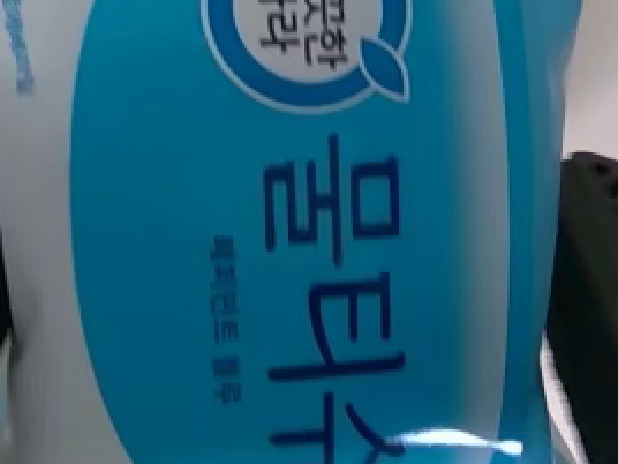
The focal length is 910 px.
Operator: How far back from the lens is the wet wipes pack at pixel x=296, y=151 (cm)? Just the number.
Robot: 8.0
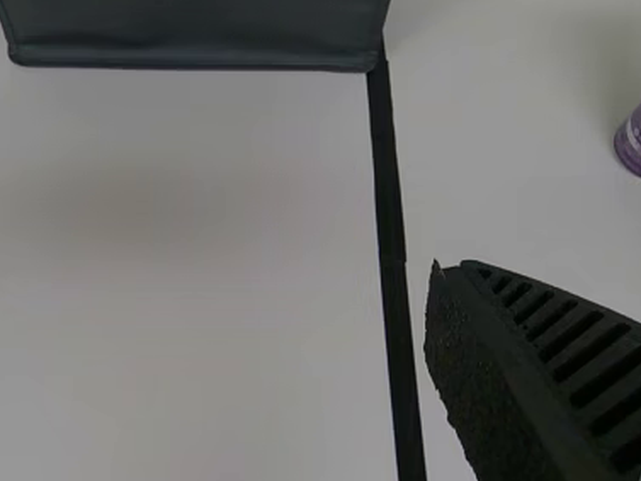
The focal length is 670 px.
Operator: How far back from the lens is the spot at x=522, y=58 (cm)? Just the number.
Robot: 57.4
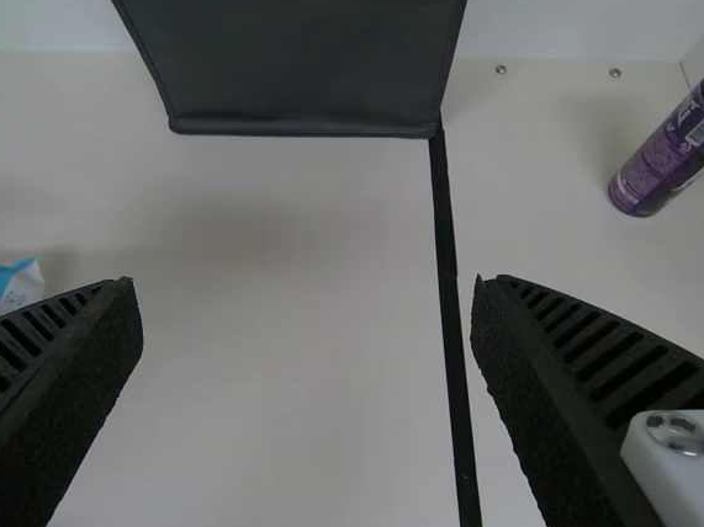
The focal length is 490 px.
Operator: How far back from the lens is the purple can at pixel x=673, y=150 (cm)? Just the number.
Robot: 42.4
